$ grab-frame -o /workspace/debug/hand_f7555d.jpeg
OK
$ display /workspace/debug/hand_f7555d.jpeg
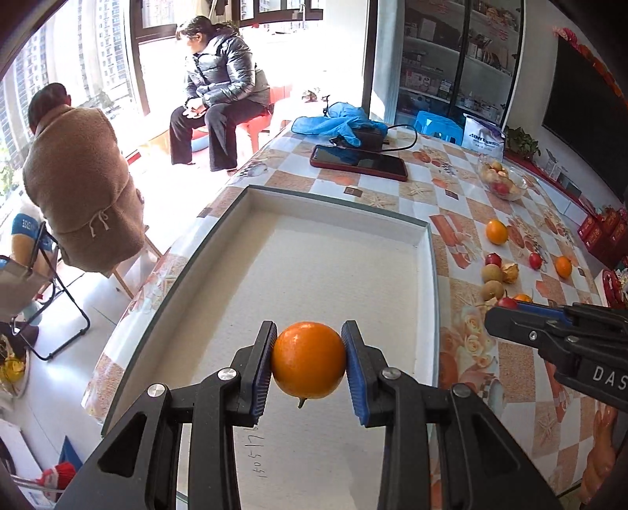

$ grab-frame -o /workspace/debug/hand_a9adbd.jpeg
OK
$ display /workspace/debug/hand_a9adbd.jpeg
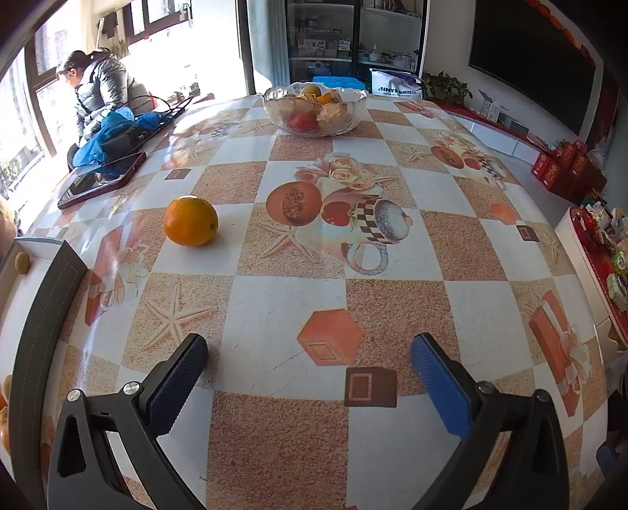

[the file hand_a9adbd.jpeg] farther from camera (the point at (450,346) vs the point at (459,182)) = point at (459,182)
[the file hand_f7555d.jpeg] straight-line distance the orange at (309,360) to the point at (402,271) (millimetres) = 174
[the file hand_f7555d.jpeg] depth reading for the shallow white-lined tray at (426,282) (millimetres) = 203
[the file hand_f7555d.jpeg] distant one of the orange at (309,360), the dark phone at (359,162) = dark phone
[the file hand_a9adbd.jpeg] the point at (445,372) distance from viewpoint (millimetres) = 73
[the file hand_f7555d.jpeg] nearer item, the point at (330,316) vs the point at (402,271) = point at (330,316)
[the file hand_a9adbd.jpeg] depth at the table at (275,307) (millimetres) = 125
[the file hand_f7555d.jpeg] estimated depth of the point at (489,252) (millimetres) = 258
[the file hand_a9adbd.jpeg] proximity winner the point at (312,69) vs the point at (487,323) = point at (487,323)
